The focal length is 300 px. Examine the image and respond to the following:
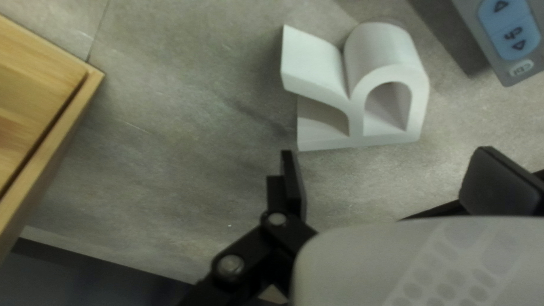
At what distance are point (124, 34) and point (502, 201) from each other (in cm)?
20.3

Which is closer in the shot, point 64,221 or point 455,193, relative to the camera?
point 455,193

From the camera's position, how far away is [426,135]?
0.704 ft

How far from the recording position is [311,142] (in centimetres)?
16.9

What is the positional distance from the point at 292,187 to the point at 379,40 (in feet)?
0.264

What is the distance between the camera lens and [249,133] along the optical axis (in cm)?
22.5

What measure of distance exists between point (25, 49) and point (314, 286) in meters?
0.186

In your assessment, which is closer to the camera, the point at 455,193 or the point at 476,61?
the point at 476,61

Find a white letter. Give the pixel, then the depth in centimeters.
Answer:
(381,57), 13.4 centimeters

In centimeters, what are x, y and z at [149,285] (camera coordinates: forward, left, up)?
(60.7, 23.9, -25.1)

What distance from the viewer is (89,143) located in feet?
0.811

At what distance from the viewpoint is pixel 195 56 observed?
177 mm

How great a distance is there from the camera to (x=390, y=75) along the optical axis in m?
0.132

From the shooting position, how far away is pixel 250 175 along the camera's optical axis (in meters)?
0.267

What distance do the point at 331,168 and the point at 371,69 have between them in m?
0.128

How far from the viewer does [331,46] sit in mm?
164

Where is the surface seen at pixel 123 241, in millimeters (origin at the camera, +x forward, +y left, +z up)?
(408, 196, -110)

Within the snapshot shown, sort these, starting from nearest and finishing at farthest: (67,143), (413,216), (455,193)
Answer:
(67,143)
(455,193)
(413,216)
